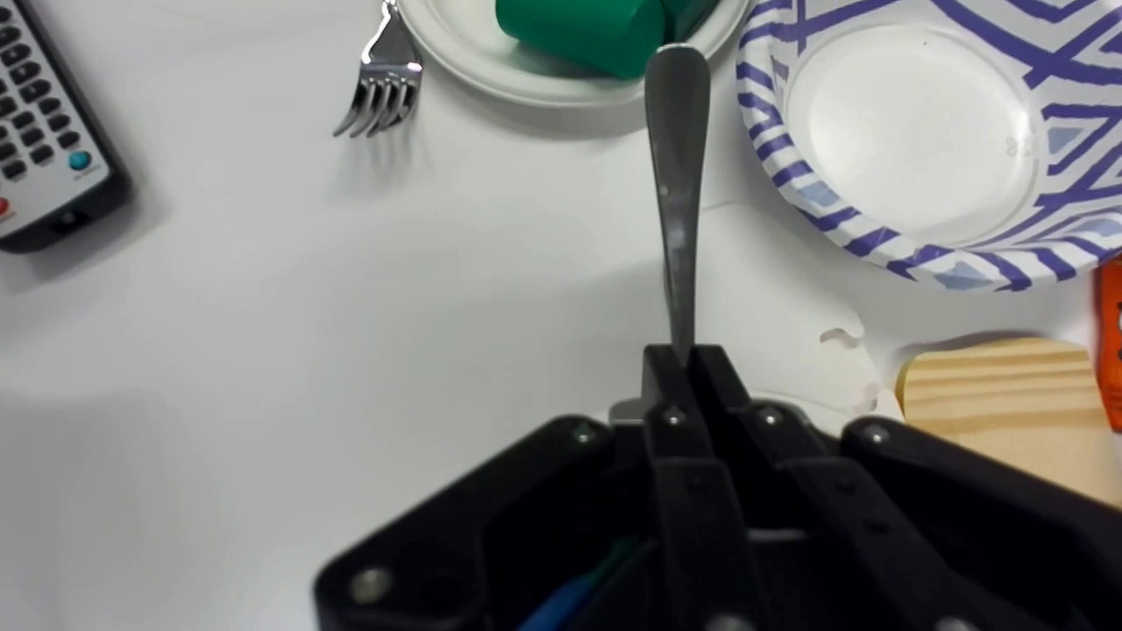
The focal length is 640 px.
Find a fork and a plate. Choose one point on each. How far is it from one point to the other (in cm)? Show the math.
Fork: pixel (387, 88), depth ≈ 26.1 cm
Plate: pixel (515, 73), depth ≈ 25.2 cm
Gap across the image ≈ 5.3 cm
Depth gap = 26.1 - 25.2 = 0.9 cm
Straight-line distance = sqrt(gap across the image^2 + depth gap^2) = sqrt(5.3^2 + 0.9^2) = 5.4 cm
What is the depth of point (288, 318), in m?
0.239
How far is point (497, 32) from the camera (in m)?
0.269
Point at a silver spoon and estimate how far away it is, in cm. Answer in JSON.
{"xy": [676, 67], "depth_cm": 16.7}
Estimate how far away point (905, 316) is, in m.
0.237
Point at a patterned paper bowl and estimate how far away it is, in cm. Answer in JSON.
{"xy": [933, 106], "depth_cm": 25.9}
